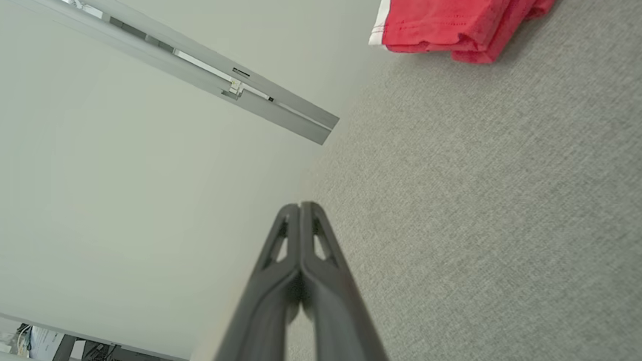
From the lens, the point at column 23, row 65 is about 66.1 cm away.
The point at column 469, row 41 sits 22.9 cm from the camera.
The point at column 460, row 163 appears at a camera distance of 24.0 cm.
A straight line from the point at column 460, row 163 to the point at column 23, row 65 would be 82.4 cm long.
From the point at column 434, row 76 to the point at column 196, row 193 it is 70.6 cm.
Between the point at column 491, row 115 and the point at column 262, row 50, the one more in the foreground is the point at column 491, row 115.
